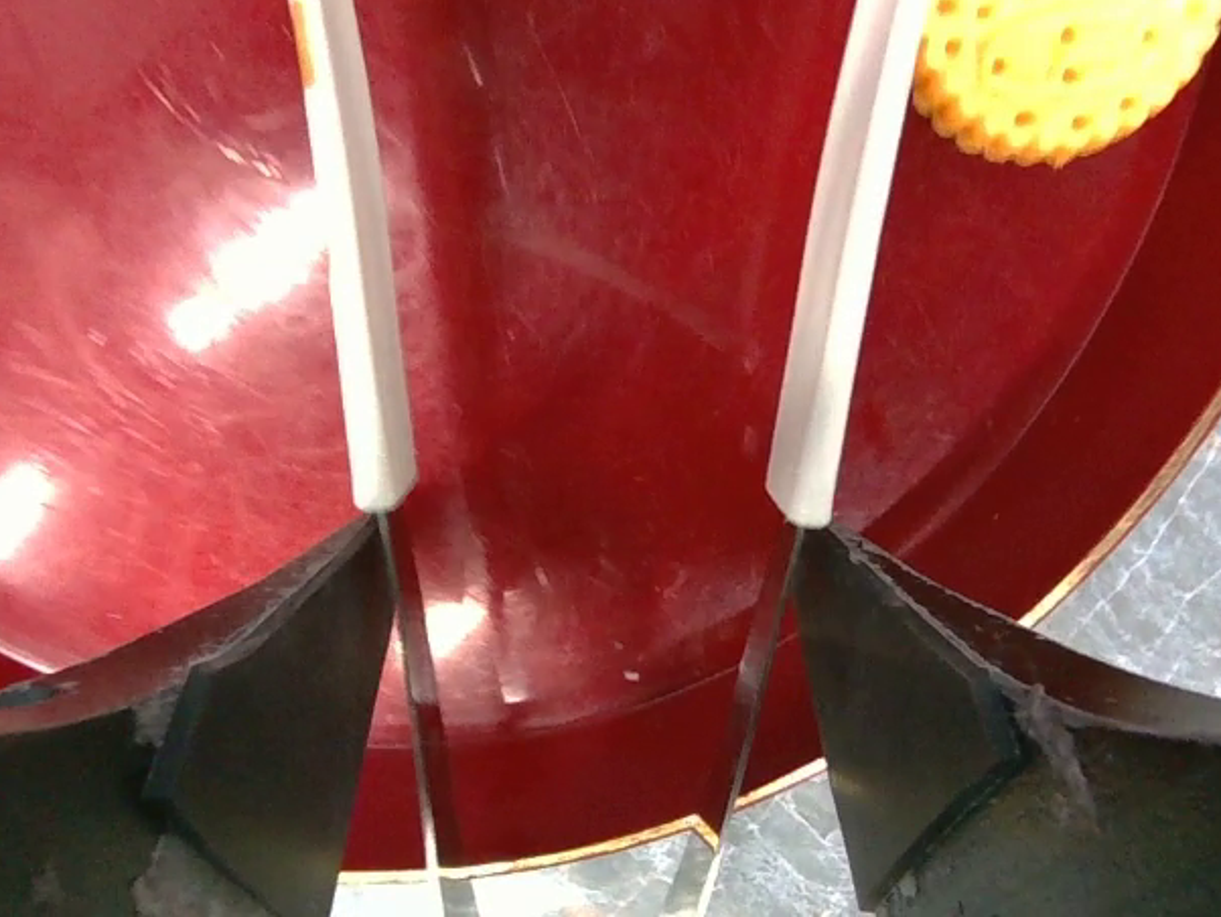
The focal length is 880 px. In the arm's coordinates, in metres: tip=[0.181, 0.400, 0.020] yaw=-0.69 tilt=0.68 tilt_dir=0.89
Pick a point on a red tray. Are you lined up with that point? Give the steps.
Red tray: at (47, 420)
Spot straight below the gripper: (594, 516)
Error right in the image ~ -0.099 m
Error up in the image ~ 0.017 m
Image right, in the arm's axes = (cos(yaw), sin(yaw)) = (cos(-0.69), sin(-0.69)) = (0.771, -0.637)
Image up, in the arm's axes = (-sin(yaw), cos(yaw)) = (0.637, 0.771)
Move = error right * image right + error up * image up = -0.099 * (0.771, -0.637) + 0.017 * (0.637, 0.771) = (-0.066, 0.076) m
New position = tip + move = (0.181, 0.400) + (-0.066, 0.076) = (0.115, 0.476) m
Distance to move = sqrt((-0.066)**2 + 0.076**2) = 0.101 m
Lined up (within 0.02 m)? 0.101 >= 0.02, so no
